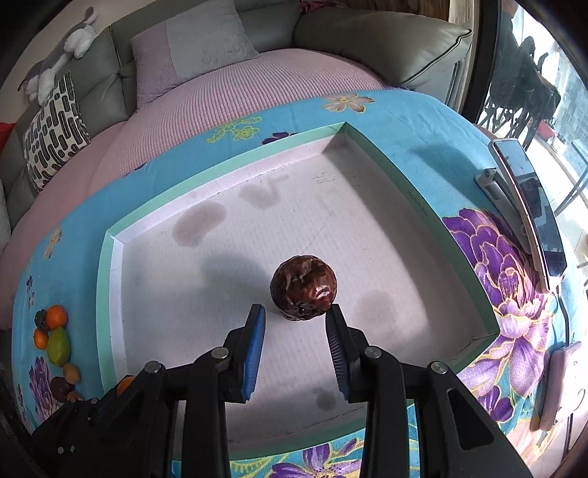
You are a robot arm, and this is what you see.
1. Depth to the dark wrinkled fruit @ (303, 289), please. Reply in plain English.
Looks like 4.9 in.
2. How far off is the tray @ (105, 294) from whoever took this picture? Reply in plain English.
Somewhere near 6.9 in.
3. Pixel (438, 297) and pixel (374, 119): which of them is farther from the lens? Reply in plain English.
Pixel (374, 119) is more distant.
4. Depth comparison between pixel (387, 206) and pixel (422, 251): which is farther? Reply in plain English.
The more distant is pixel (387, 206).
